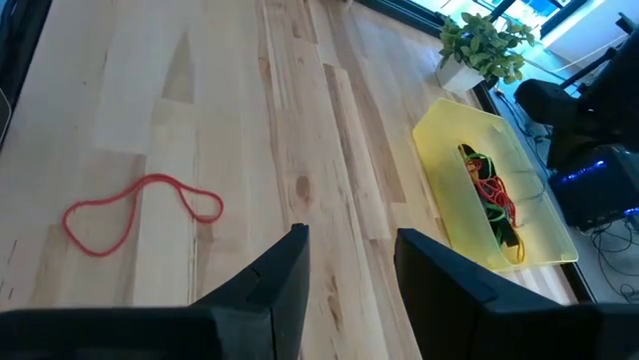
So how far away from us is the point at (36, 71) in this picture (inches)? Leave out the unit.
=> 10.7
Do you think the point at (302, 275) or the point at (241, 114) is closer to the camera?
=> point at (302, 275)
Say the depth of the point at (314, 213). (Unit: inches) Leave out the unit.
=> 13.7
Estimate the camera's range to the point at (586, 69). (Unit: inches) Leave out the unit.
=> 116.4
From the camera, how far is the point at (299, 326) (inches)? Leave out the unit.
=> 3.4
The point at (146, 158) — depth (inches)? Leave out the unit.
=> 11.2
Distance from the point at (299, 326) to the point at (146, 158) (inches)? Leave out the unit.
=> 10.2
